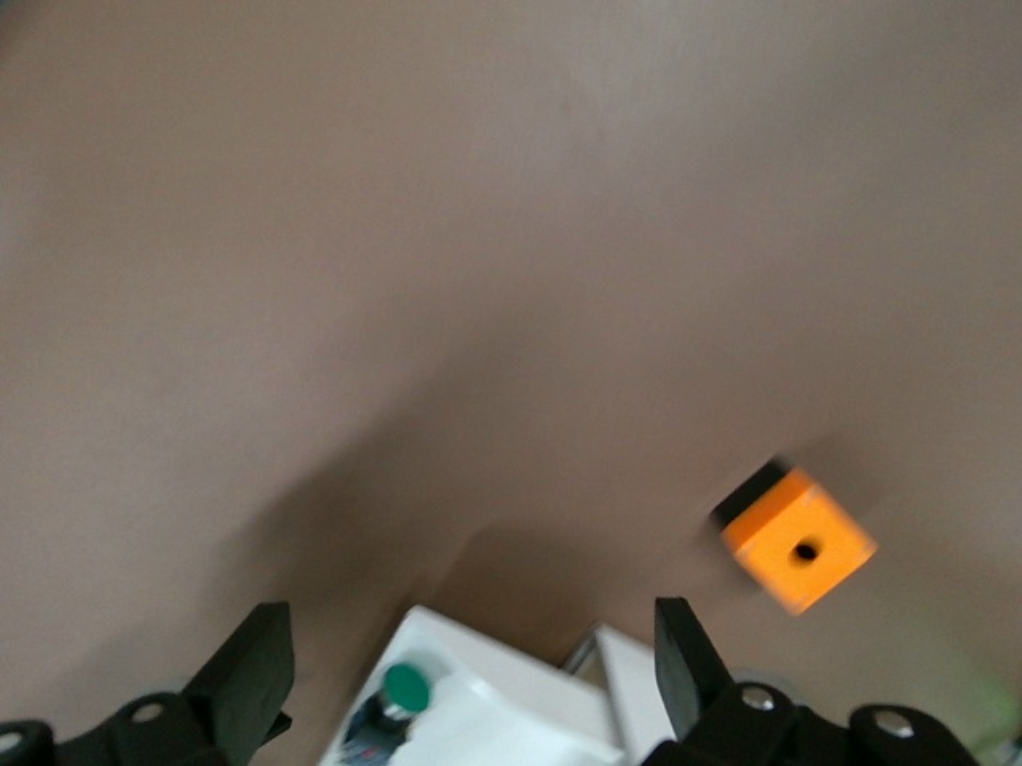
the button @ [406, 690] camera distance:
46.7cm.
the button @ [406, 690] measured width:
3.7cm.
